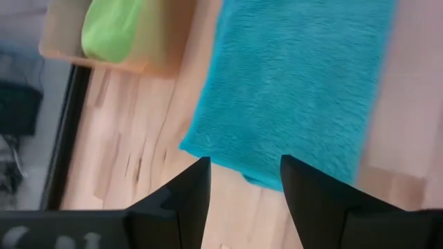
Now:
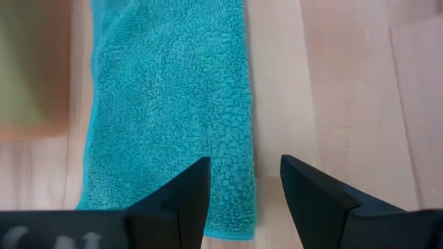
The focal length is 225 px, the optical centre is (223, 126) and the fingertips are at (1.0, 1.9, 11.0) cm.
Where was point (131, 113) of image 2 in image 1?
[247, 77]
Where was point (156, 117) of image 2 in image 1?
[272, 86]
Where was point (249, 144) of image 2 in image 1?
[365, 131]
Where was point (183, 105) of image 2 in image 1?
[303, 82]
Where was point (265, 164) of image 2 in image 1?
[371, 155]
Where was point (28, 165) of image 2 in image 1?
[133, 95]
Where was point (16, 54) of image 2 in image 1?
out of view
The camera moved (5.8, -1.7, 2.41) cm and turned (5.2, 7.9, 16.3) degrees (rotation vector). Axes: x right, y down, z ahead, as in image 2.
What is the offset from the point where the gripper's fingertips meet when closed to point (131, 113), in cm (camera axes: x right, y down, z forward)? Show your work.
Same point in image 1: (247, 77)
Lens distortion: small
With the camera's turn undone = (247, 77) rotated by (-5.2, -7.9, -16.3) degrees = (205, 98)
Shift in x = 205 − 131 = 74 px
Pixels from centre = 205 − 223 = -18 px
Depth = (focal length × move right − pixels from centre × move ahead) / shift = (225 × 5.8 − (-18) × 2.41) / 74 = (1305 − (-43.38)) / 74 = 1348.38 / 74 = 18.2 cm
Right of the camera = (x − centre x) × depth / focal length = (131 − 223) × 18.2 / 225 = -7.4 cm
Down from the camera = (y − centre y) × depth / focal length = (113 − 126) × 18.2 / 225 = -1.1 cm
From the fingertips = (right, down, depth) − fingertips = (-7.4, -1.1, 18.2) − (1.0, 1.9, 11.0) = (-8.4, -3.0, 7.2) cm
Is that point where the fingertips would close? no
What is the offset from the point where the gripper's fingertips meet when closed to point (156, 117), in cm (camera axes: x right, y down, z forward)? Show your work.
Same point in image 1: (272, 86)
Lens distortion: small
With the camera's turn undone = (272, 86) rotated by (-5.2, -7.9, -16.3) degrees = (230, 100)
Shift in x = 230 − 156 = 74 px
Pixels from centre = 230 − 223 = 7 px
Depth = (focal length × move right − pixels from centre × move ahead) / shift = (225 × 5.8 − 7 × 2.41) / 74 = (1305 − 16.87) / 74 = 1288.13 / 74 = 17.4 cm
Right of the camera = (x − centre x) × depth / focal length = (156 − 223) × 17.4 / 225 = -5.2 cm
Down from the camera = (y − centre y) × depth / focal length = (117 − 126) × 17.4 / 225 = -0.7 cm
From the fingertips = (right, down, depth) − fingertips = (-5.2, -0.7, 17.4) − (1.0, 1.9, 11.0) = (-6.2, -2.6, 6.4) cm
Is that point where the fingertips would close? no
